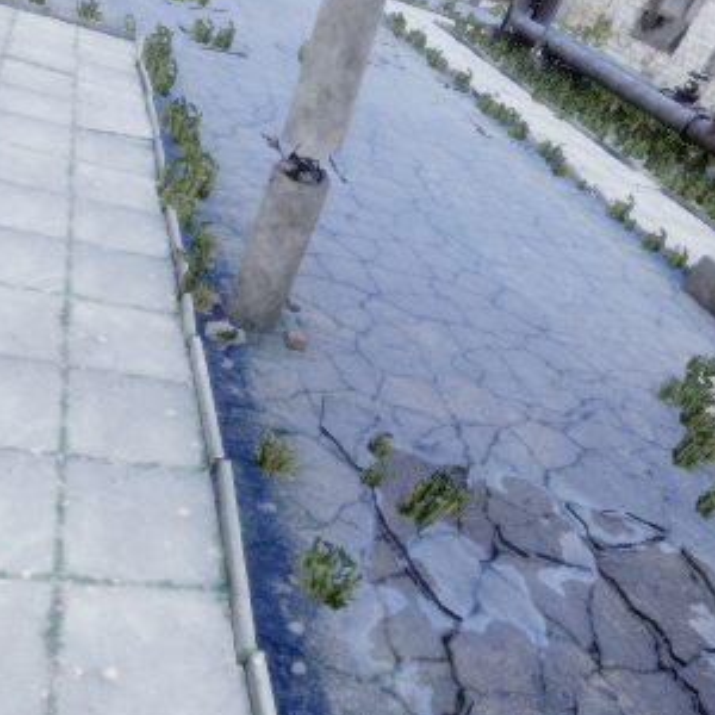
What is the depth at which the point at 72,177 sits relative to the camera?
8105 mm

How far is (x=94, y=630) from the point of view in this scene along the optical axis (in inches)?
147

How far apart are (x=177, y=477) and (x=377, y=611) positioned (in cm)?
155

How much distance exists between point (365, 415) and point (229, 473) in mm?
1644

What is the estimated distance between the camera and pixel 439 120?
16931 mm

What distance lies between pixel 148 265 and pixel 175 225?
77 cm

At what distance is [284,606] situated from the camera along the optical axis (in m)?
4.39

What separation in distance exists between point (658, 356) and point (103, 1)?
40.4 feet

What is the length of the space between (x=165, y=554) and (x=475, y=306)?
580 cm

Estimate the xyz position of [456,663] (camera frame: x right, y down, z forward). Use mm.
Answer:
(570, 1852, 4582)

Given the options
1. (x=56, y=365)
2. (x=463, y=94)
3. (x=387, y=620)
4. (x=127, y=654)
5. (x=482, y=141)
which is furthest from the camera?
(x=463, y=94)

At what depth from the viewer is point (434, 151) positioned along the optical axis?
14635 mm

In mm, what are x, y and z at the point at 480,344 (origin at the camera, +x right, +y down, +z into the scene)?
(1237, -105, 8479)

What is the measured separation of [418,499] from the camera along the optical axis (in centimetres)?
538

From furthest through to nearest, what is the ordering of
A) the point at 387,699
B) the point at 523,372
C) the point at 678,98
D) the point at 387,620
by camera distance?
the point at 678,98 → the point at 523,372 → the point at 387,620 → the point at 387,699

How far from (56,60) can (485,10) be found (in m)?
34.2

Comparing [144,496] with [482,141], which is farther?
[482,141]

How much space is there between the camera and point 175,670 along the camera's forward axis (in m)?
3.73

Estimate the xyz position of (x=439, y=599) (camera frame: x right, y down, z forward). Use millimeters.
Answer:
(497, 1556, 4884)

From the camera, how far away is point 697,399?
28.9 feet

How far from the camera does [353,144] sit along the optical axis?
1312 centimetres

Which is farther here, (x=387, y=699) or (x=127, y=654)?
(x=387, y=699)

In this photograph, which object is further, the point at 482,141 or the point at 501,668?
the point at 482,141
